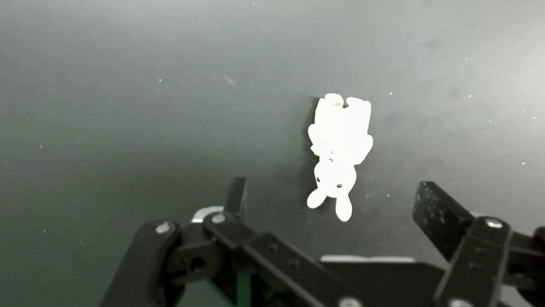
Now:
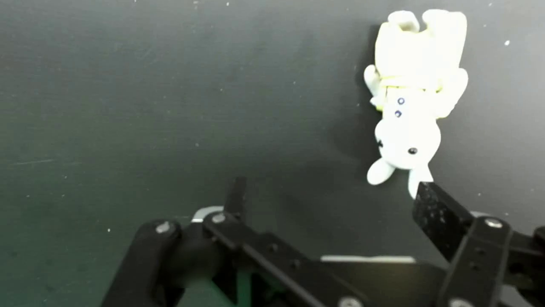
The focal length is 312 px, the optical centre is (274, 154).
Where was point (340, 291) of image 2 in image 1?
on the gripper
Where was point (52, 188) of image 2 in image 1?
out of view
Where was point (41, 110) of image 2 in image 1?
hidden
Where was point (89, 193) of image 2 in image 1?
out of view
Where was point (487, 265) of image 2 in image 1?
on the gripper
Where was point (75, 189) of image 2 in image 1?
out of view
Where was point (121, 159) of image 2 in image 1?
hidden
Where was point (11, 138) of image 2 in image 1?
hidden
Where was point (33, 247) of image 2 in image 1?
out of view
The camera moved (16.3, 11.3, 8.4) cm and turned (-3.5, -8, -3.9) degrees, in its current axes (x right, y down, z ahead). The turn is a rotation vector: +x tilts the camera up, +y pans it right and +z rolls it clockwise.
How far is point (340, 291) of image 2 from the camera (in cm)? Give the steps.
Same point in image 1: it moves with the camera, so can't triangulate
Estimated depth ≈ 7.2 cm
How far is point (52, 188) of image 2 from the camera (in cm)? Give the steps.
Same point in image 1: out of view, so can't triangulate
Estimated depth ≈ 22.7 cm
